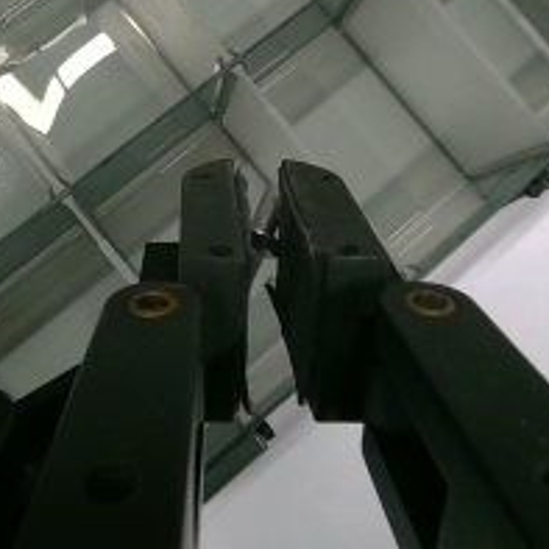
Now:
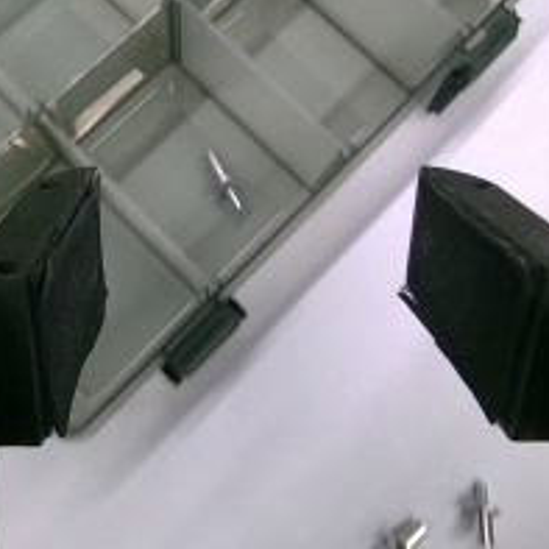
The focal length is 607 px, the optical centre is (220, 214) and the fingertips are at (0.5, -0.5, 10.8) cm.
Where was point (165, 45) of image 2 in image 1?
[210, 106]
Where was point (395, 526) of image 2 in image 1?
out of view
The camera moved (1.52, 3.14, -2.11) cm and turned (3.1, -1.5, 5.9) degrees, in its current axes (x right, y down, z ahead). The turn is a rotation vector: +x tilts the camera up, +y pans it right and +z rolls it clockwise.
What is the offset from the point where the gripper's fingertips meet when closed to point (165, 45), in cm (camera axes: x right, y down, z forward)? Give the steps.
In image 1: (210, 106)
Lens distortion: small
Corrected for the turn = (210, 106) rotated by (-3.1, 1.5, -5.9) degrees = (217, 140)
Parallax in y = 140 - 45 = 95 px
Pixels from centre = 140 - 214 = -74 px
Depth = (focal length * move down - pixels from centre * move ahead) / parallax = (607 * 3.14 - (-74) * (-2.11)) / 95 = (1905.98 - 156.14) / 95 = 1749.84 / 95 = 18.4 cm
Right of the camera = (x - centre x) * depth / focal length = (165 - 220) * 18.4 / 607 = -1.7 cm
Down from the camera = (y - centre y) * depth / focal length = (45 - 214) * 18.4 / 607 = -5.1 cm
From the fingertips = (right, down, depth) - fingertips = (-1.7, -5.1, 18.4) - (0.5, -0.5, 10.8) = (-2.2, -4.6, 7.6) cm
Between the fingers? no
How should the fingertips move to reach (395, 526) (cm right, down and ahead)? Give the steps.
In image 1: out of view, so can't triangulate
Depth: about 17.6 cm
Right of the camera = (x - centre x) * depth / focal length = (395 - 220) * 17.6 / 607 = 5.1 cm
Down from the camera = (y - centre y) * depth / focal length = (526 - 214) * 17.6 / 607 = 9.0 cm
From the fingertips = (right, down, depth) - fingertips = (5.1, 9.0, 17.6) - (0.5, -0.5, 10.8) = (4.6, 9.5, 6.8) cm
Between the fingers? no
